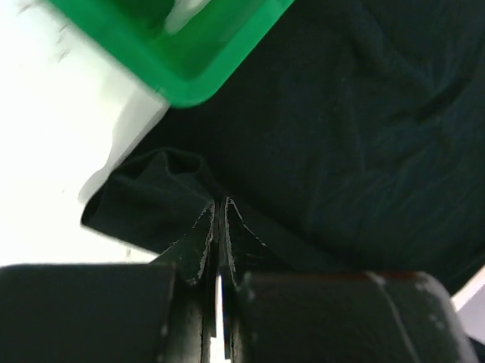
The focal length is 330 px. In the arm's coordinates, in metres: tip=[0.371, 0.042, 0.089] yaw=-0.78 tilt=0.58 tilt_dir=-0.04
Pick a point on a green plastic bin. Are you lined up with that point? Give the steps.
Green plastic bin: at (121, 3)
Where the gripper would land: (167, 142)
Offset right in the image ≈ -0.018 m
Offset up in the image ≈ 0.082 m
Image right, in the arm's axes = (cos(yaw), sin(yaw)) = (cos(-0.78), sin(-0.78)) = (0.711, -0.703)
Image up, in the arm's axes = (-sin(yaw), cos(yaw)) = (0.703, 0.711)
Move = offset right · image right + offset up · image up = -0.018 · (0.711, -0.703) + 0.082 · (0.703, 0.711) = (0.045, 0.071) m
New position = tip + move = (0.371, 0.042) + (0.045, 0.071) = (0.416, 0.113) m
Distance to move = √(0.045² + 0.071²) = 0.084 m
Lined up (within 0.02 m)? 0.084 ≥ 0.02, so no
